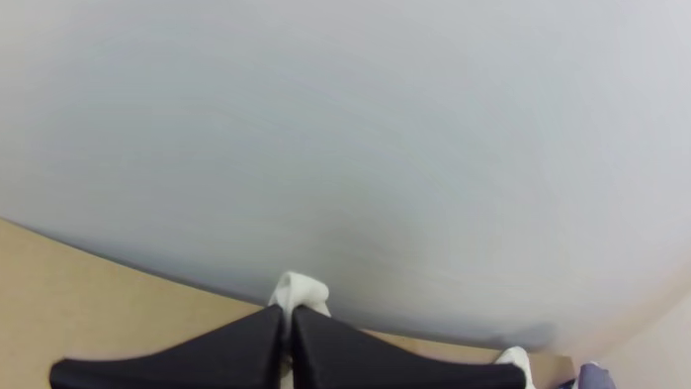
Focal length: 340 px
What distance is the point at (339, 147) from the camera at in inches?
The point at (339, 147) sits about 10.8 inches away.

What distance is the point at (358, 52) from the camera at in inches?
The point at (358, 52) sits about 8.6 inches away.

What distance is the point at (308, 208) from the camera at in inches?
The point at (308, 208) sits about 12.4 inches away.

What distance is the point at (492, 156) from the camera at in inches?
The point at (492, 156) sits about 11.7 inches away.

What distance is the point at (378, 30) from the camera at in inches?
The point at (378, 30) sits about 8.2 inches away.

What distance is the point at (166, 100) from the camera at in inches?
The point at (166, 100) sits about 8.6 inches away.

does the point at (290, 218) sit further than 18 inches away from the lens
no

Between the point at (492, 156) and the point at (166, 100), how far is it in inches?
Best guess: 11.0 inches.

